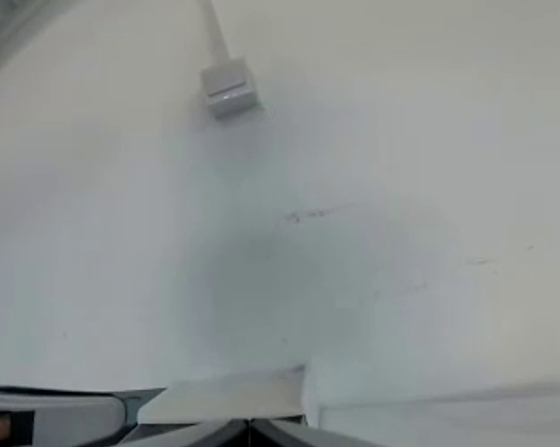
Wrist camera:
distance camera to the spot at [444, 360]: 36.2cm
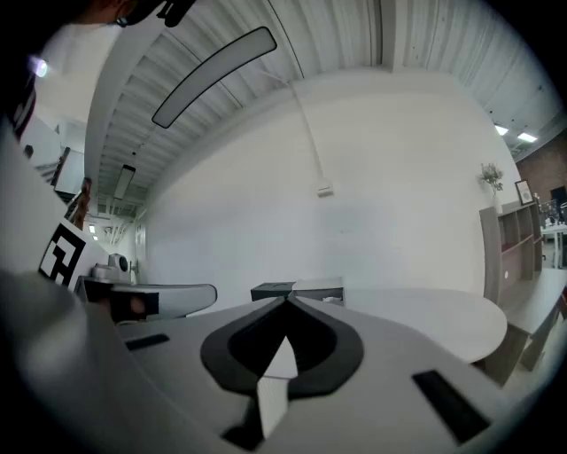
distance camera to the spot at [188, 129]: 122.9cm
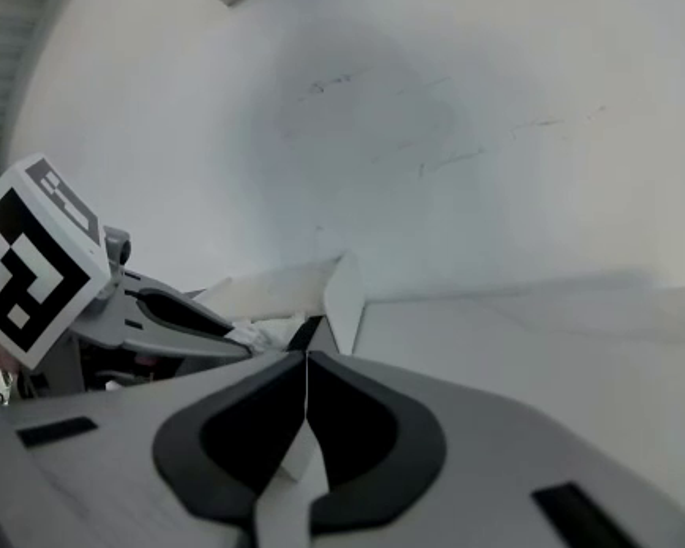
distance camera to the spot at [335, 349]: 23.0cm
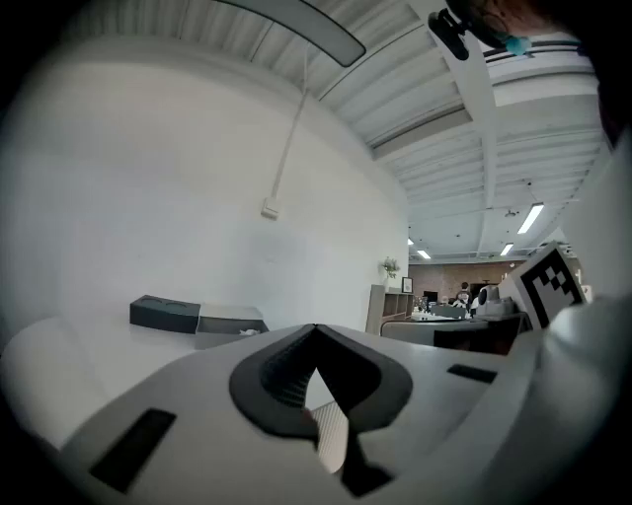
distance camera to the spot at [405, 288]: 165.4cm
